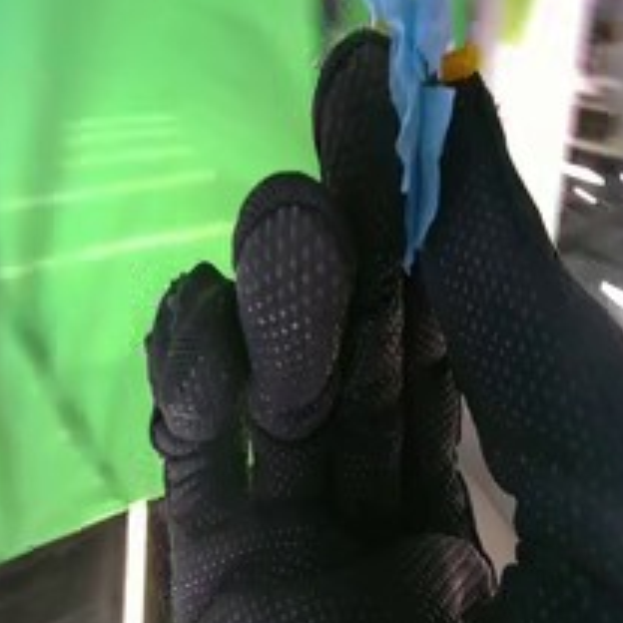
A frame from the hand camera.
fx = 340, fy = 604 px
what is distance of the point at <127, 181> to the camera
1.044m
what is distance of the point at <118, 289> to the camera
1.098m
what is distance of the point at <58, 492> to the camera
1.179m
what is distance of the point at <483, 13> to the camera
2.302m
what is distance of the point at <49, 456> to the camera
1.143m
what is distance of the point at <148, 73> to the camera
1.002m
